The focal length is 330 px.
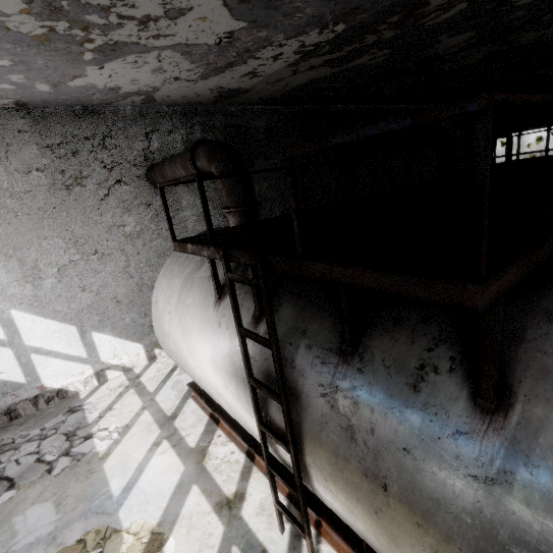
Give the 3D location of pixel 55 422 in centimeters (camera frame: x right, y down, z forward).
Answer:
(-516, 342, 751)

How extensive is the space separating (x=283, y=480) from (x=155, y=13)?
6160 millimetres

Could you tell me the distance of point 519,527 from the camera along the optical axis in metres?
1.70

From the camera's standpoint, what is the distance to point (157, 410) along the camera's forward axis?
7.38 m

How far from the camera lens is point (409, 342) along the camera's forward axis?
2.47 meters

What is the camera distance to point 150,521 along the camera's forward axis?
4.79 meters

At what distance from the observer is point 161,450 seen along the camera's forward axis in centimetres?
617

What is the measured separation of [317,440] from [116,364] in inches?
315

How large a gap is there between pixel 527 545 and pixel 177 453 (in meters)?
5.73

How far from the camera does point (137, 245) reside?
9.15 metres

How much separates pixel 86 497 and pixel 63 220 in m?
6.07

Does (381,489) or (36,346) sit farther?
(36,346)

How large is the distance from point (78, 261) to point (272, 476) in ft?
23.8

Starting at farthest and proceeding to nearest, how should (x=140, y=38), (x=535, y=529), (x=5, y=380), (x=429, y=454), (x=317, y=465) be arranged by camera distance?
(x=5, y=380) > (x=140, y=38) > (x=317, y=465) > (x=429, y=454) > (x=535, y=529)

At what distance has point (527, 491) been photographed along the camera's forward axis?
67.2 inches

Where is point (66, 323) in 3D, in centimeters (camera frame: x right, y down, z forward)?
(-536, 122, 834)

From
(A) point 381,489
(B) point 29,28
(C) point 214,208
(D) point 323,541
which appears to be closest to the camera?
(A) point 381,489

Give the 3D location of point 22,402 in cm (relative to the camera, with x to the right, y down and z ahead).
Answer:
(-625, 314, 797)

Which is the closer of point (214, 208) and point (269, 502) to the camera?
point (269, 502)

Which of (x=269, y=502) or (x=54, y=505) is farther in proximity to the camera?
(x=54, y=505)

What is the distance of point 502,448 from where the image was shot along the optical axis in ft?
6.00

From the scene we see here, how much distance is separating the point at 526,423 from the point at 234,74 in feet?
26.9

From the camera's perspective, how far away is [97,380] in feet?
29.3
